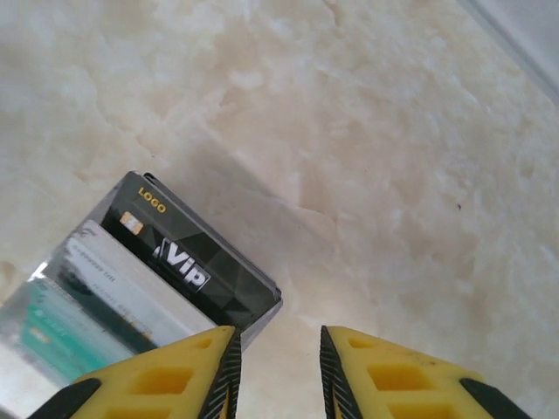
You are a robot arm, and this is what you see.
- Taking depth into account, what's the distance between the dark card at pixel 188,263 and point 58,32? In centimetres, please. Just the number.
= 19.6
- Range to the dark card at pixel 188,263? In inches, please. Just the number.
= 6.6
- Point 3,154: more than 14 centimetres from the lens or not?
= Yes.
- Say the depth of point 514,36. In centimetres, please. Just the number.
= 33.4
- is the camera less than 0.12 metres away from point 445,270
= No.
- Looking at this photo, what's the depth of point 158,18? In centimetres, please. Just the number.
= 25.3
